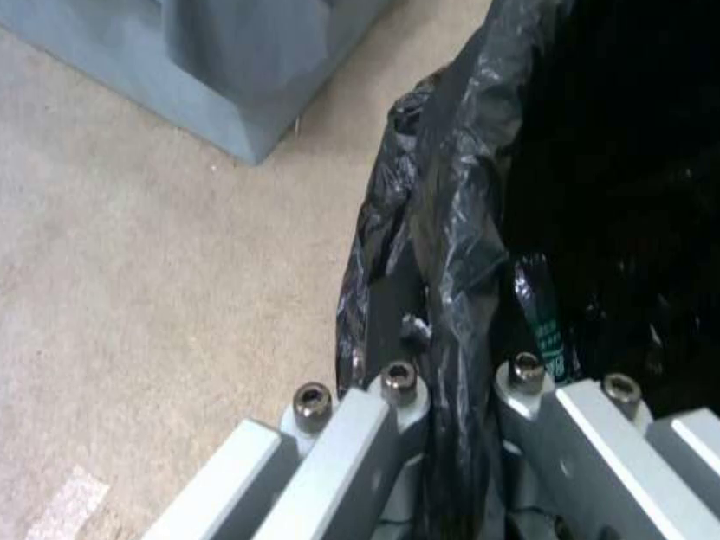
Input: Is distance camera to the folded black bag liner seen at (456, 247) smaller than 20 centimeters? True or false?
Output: True
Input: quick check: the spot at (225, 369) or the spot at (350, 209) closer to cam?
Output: spot at (225, 369)
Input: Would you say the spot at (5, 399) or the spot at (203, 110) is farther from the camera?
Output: spot at (203, 110)
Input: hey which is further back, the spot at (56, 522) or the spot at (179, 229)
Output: spot at (179, 229)
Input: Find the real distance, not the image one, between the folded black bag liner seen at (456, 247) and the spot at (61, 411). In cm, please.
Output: 53.8
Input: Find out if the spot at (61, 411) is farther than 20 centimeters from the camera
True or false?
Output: True
